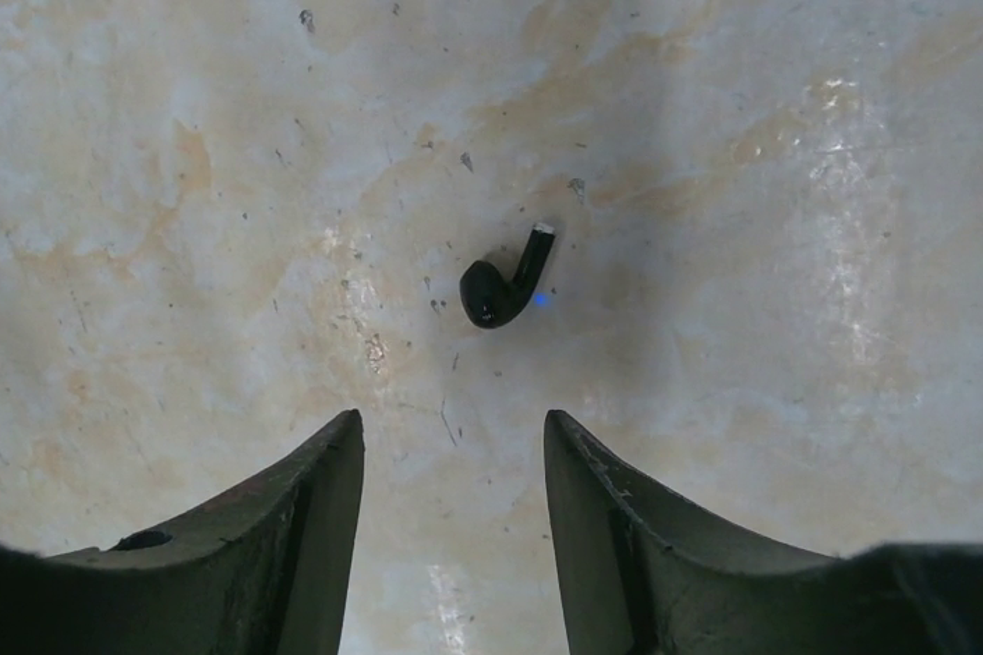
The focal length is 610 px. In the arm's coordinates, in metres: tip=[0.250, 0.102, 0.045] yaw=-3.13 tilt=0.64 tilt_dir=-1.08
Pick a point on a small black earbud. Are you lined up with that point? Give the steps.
Small black earbud: pixel (497, 298)
Spot straight below the gripper: (491, 377)
Offset right in the picture ≈ 0.003 m
Offset up in the picture ≈ 0.026 m
Picture right, in the arm's axes = (cos(yaw), sin(yaw)) = (cos(-3.13), sin(-3.13)) = (-1.000, -0.012)
Picture up, in the arm's axes = (-sin(yaw), cos(yaw)) = (0.012, -1.000)
Move = offset right * picture right + offset up * picture up = 0.003 * (-1.000, -0.012) + 0.026 * (0.012, -1.000) = (-0.003, -0.026) m
New position = tip + move = (0.250, 0.102) + (-0.003, -0.026) = (0.247, 0.076) m
Distance to move = sqrt((-0.003)^2 + (-0.026)^2) = 0.026 m
Lined up (within 0.02 m)? 0.026 >= 0.02, so no
